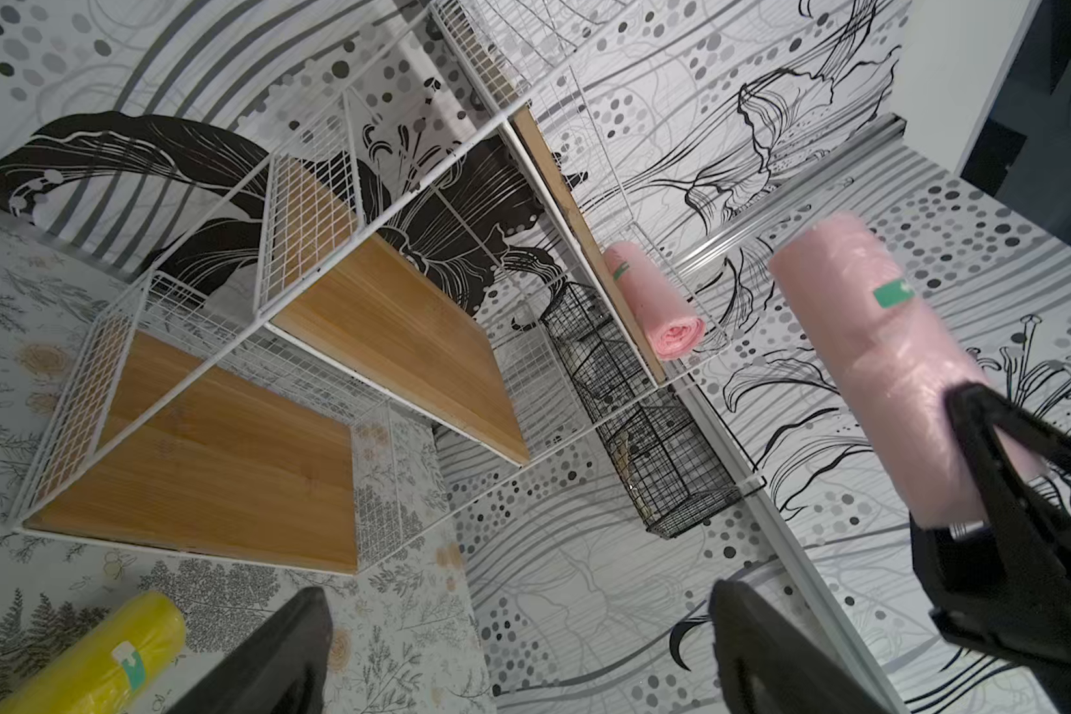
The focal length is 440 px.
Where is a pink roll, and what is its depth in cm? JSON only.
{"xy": [667, 319], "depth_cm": 38.8}
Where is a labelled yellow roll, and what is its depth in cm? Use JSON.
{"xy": [72, 698], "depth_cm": 24.6}
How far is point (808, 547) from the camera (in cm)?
56.3
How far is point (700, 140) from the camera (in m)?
0.63
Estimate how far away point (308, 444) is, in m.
0.54
